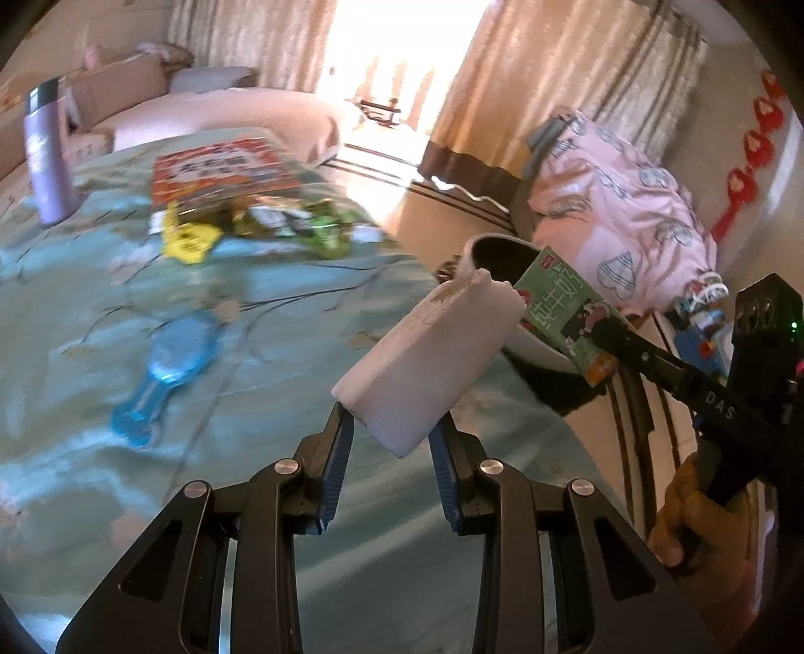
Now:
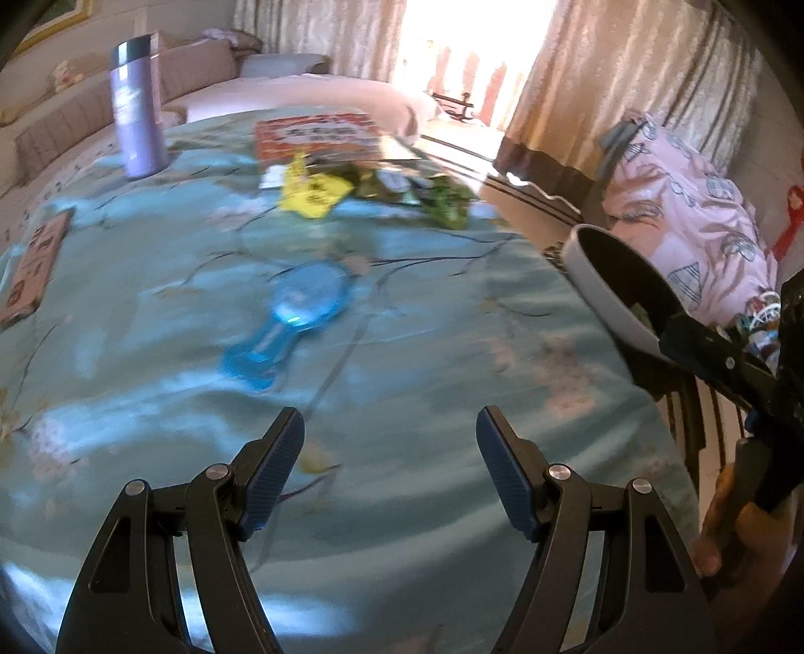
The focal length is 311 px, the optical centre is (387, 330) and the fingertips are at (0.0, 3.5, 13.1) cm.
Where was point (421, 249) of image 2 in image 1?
[293, 287]
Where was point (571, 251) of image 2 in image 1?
[465, 266]
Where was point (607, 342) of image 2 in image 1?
[501, 364]
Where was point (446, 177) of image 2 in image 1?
[329, 202]
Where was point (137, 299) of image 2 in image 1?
[48, 359]
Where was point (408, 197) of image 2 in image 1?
[284, 231]
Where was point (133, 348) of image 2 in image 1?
[47, 408]
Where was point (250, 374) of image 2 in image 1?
[133, 431]
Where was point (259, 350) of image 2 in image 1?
[138, 409]
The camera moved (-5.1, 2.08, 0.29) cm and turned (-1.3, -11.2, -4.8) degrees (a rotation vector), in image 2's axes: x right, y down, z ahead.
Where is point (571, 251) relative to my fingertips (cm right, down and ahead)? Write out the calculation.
Match in image 1: (465, 266)
Lens distortion: too large to triangulate
Depth by eye ≈ 26.4 cm
Right of the camera ≈ 18.4 cm
Down from the camera ≈ -7.9 cm
Offset = (right, down, depth) − fingertips = (18.4, -7.9, 26.4) − (0.0, 3.5, 13.1) = (18.4, -11.4, 13.3) cm
If I closed now, would that point be between the fingertips? no
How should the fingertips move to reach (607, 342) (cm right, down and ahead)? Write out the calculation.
Match in image 1: (501, 364)
Lens distortion: too large to triangulate
Depth by eye ≈ 21.2 cm
Right of the camera ≈ 18.4 cm
Down from the camera ≈ 1.0 cm
Offset = (right, down, depth) − fingertips = (18.4, 1.0, 21.2) − (0.0, 3.5, 13.1) = (18.4, -2.5, 8.1) cm
If I closed now, would that point be between the fingertips? no
